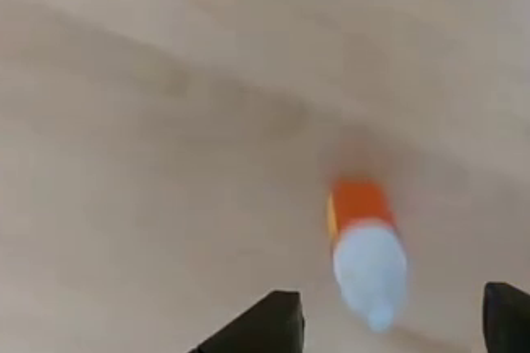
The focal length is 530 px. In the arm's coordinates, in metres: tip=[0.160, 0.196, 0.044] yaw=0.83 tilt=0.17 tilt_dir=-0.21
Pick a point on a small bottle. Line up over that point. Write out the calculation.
Small bottle: at (368, 251)
Spot straight below the gripper: (383, 257)
Error right in the picture ≈ -0.004 m
Error up in the picture ≈ 0.001 m
Picture right, in the arm's axes = (cos(yaw), sin(yaw)) = (cos(0.83), sin(0.83)) = (0.675, 0.738)
Picture up, in the arm's axes = (-sin(yaw), cos(yaw)) = (-0.738, 0.675)
Move = error right × picture right + error up × picture up = -0.004 × (0.675, 0.738) + 0.001 × (-0.738, 0.675) = (-0.003, -0.002) m
New position = tip + move = (0.160, 0.196) + (-0.003, -0.002) = (0.157, 0.194) m
Length of the move = √((-0.003)² + (-0.002)²) = 0.004 m
Lined up already (within 0.02 m)? 0.004 < 0.02, so yes
